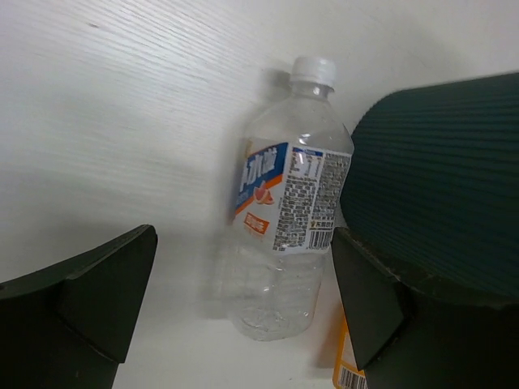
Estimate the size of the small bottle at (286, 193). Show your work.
True span ≈ 19.7 cm
Edge pixels: (251, 337), (319, 58)
Span in the image = √((319 − 251)² + (337 − 58)²) = 287 px
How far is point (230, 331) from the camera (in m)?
0.277
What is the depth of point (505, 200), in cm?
16.0
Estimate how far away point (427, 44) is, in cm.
29.4
